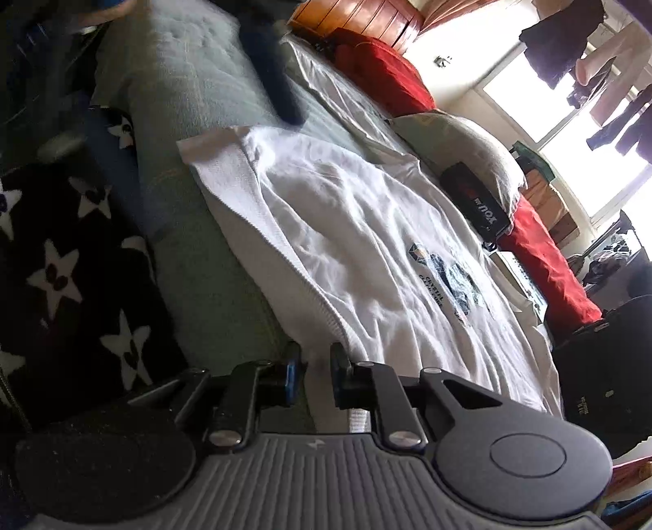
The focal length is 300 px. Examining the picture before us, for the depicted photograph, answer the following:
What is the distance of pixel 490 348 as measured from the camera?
0.283m

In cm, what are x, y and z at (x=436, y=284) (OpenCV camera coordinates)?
(11.8, 0.4, 28.0)

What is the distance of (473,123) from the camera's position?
0.924 m

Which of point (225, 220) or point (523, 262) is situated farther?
point (523, 262)

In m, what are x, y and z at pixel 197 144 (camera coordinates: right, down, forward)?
(-0.085, -0.099, 0.194)

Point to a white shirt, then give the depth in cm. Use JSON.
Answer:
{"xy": [367, 245], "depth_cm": 22.0}

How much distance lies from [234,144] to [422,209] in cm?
28.5

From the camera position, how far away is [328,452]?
0.170 ft

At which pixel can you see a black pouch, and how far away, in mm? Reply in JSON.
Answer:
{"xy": [475, 200], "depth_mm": 647}

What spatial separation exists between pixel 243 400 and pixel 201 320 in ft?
0.341

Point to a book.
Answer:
[526,281]

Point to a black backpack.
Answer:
(611, 367)

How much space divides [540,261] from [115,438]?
0.959 m

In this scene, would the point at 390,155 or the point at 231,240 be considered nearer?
the point at 231,240

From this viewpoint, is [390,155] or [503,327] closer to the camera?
[503,327]

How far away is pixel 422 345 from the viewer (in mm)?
206

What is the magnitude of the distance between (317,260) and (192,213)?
0.284ft

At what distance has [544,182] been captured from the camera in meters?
1.421

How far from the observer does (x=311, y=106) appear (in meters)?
0.404

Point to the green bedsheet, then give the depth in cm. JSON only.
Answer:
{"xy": [212, 285], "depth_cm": 16.6}

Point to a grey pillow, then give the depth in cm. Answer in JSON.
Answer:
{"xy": [461, 151], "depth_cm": 69.5}

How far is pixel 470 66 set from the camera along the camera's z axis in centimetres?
184.2

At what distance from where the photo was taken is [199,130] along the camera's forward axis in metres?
0.214
